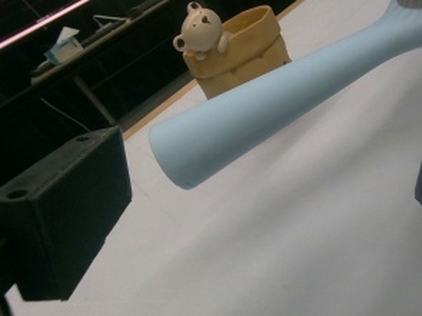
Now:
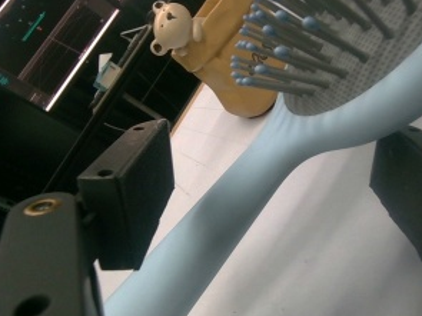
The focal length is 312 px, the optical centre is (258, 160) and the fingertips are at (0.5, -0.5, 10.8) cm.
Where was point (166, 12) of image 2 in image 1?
[202, 14]
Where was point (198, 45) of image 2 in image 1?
[218, 55]
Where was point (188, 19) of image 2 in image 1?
[219, 29]
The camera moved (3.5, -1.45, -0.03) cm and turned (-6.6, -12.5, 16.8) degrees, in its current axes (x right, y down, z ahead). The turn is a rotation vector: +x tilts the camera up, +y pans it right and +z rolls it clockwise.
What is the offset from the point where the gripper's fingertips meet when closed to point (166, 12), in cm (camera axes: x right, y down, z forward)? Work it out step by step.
Same point in image 1: (202, 14)
Lens distortion: small
Without the rotation = (202, 14) rotated by (6.6, 12.5, -16.8) degrees = (222, -13)
Shift in x = 222 - 166 = 56 px
Pixels from centre = 222 - 258 = -36 px
Depth = (focal length * move right - pixels from centre * move ahead) / shift = (312 * 3.5 - (-36) * (-0.03)) / 56 = (1092 - 1.08) / 56 = 1090.92 / 56 = 19.5 cm
Right of the camera ≈ -5.8 cm
Down from the camera ≈ -9.4 cm
Offset = (right, down, depth) - fingertips = (-5.8, -9.4, 19.5) - (0.5, -0.5, 10.8) = (-6.3, -8.9, 8.7) cm
Is that point where the fingertips would close? no
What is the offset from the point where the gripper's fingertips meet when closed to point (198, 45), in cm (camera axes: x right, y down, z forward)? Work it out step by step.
Same point in image 1: (218, 55)
Lens distortion: small
Without the rotation = (218, 55) rotated by (6.6, 12.5, -16.8) degrees = (250, 22)
Shift in x = 250 - 198 = 52 px
Pixels from centre = 250 - 258 = -8 px
Depth = (focal length * move right - pixels from centre * move ahead) / shift = (312 * 3.5 - (-8) * (-0.03)) / 52 = (1092 - 0.24) / 52 = 1091.76 / 52 = 21.0 cm
Right of the camera ≈ -4.1 cm
Down from the camera ≈ -7.9 cm
Offset = (right, down, depth) - fingertips = (-4.1, -7.9, 21.0) - (0.5, -0.5, 10.8) = (-4.6, -7.4, 10.2) cm
Is that point where the fingertips would close? no
